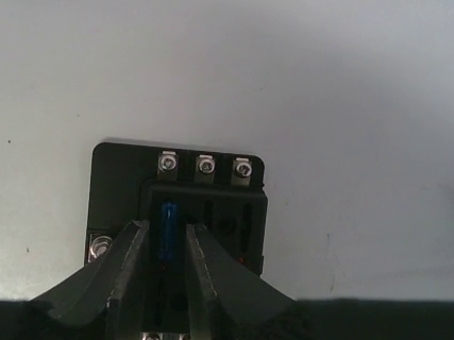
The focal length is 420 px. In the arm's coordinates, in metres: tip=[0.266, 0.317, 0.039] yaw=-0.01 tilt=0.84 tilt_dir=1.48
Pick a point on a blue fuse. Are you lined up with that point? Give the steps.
Blue fuse: at (169, 209)
Going straight down, the gripper lands at: (157, 226)
Offset right in the image: about 0.005 m
Offset up in the image: about 0.006 m
Image right, in the arm's axes = (cos(yaw), sin(yaw)) = (cos(-0.01), sin(-0.01)) = (1.000, -0.010)
Image up, in the arm's axes = (-sin(yaw), cos(yaw)) = (0.010, 1.000)
Move = offset right * image right + offset up * image up = 0.005 * (1.000, -0.010) + 0.006 * (0.010, 1.000) = (0.005, 0.006) m
Target = tip + move = (0.266, 0.317) + (0.005, 0.006) = (0.271, 0.323) m
Distance to move = sqrt(0.005^2 + 0.006^2) = 0.008 m
Lined up (within 0.02 m)? 0.008 < 0.02, so yes
